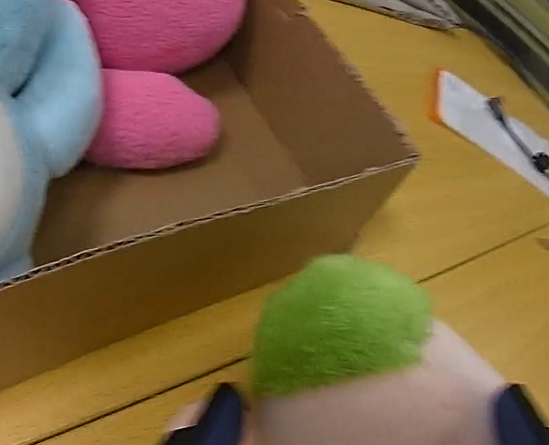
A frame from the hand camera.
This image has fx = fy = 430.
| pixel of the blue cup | Not visible. |
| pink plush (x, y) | x=161, y=1 |
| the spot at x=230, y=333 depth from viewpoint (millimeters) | 193 |
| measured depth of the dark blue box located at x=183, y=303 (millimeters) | Not found. |
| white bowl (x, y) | Can't see any white bowl. |
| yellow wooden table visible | Yep. |
